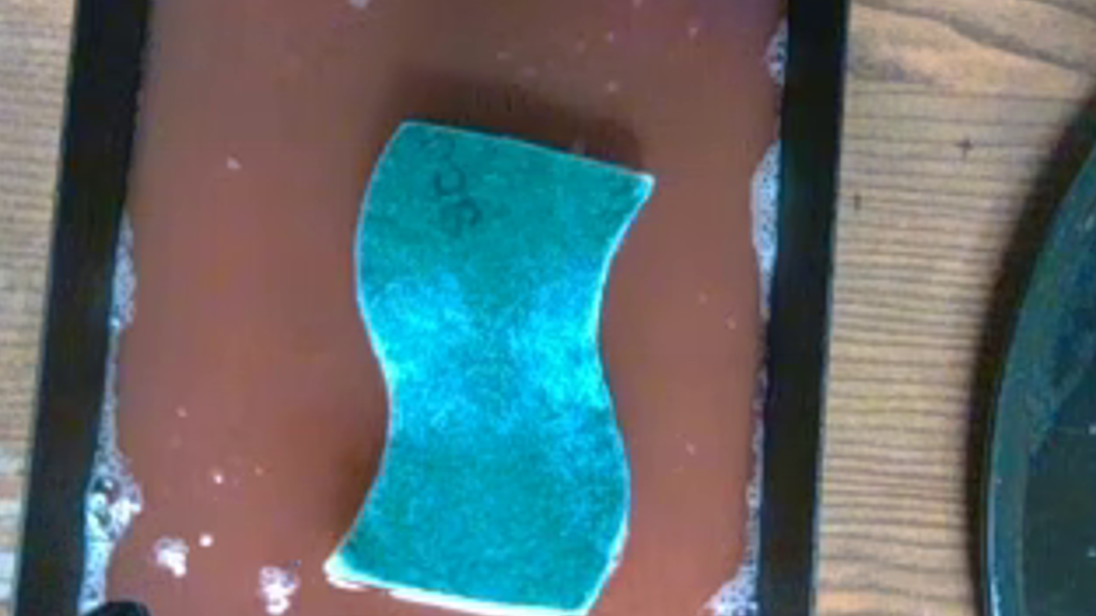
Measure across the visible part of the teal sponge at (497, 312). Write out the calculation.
True size ≈ 11.9 cm
Opposite edges: (474, 611), (511, 137)
Size in the image = √((511 − 474)² + (611 − 137)²) = 475 px
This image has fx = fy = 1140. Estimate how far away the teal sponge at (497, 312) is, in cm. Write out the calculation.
Depth = focal length × true size ÷ size in the image = 1140 × 11.9 ÷ 475 = 28.6 cm
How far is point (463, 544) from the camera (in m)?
0.28
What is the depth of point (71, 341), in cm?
27.5
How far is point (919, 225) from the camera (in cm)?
33.4
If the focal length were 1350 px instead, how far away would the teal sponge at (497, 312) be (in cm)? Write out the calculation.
Depth = focal length × true size ÷ size in the image = 1350 × 11.9 ÷ 475 = 33.8 cm
